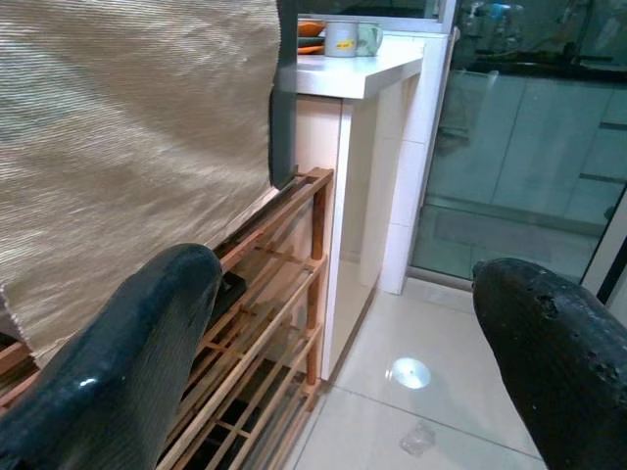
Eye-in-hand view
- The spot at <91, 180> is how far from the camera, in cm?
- 27.5 cm
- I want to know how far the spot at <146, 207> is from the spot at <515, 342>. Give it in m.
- 0.306 m
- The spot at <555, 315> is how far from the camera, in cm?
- 7.0 cm
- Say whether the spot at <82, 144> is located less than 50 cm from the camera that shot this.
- yes
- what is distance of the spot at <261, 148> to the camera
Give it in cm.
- 49.0 cm
